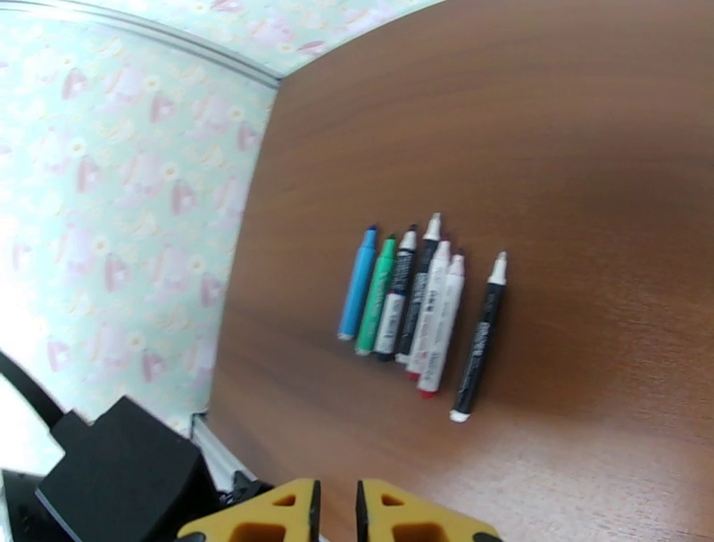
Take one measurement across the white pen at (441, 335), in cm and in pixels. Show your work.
True size ≈ 12.7 cm
Endpoints: (425, 398), (463, 254)
Size in the image = sqrt((463 - 425)^2 + (398 - 254)^2) = 149 px
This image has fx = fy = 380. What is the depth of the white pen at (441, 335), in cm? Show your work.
Distance = focal length * true size / size in the image = 380 * 12.7 / 149 = 32.4 cm
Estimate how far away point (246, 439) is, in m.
0.531
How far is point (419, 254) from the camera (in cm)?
34.9
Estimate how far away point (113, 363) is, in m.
0.581
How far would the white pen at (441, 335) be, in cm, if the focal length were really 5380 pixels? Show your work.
Distance = focal length * true size / size in the image = 5380 * 12.7 / 149 = 458.6 cm
